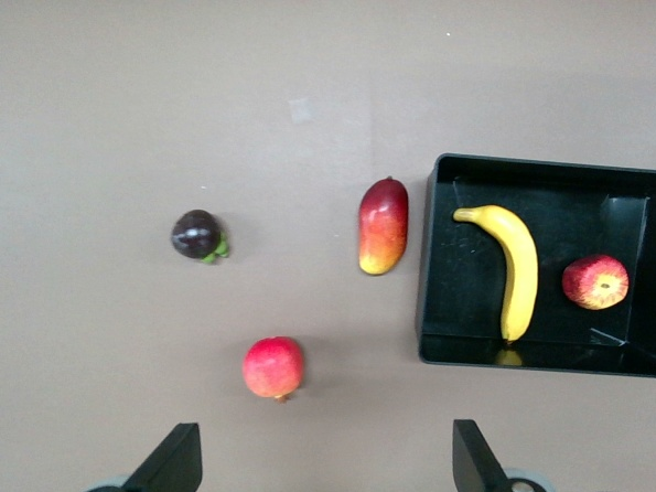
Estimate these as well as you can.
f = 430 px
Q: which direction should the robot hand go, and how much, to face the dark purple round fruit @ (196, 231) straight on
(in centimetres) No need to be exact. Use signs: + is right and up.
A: -19, 8
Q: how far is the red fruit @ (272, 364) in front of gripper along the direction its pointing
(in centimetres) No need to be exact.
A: 36
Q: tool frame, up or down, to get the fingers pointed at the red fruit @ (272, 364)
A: down
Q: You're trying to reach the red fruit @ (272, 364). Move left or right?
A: left
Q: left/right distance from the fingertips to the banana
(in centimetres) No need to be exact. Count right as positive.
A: 19
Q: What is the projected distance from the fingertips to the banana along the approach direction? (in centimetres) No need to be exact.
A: 38
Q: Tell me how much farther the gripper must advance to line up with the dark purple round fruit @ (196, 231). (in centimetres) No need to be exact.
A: 37
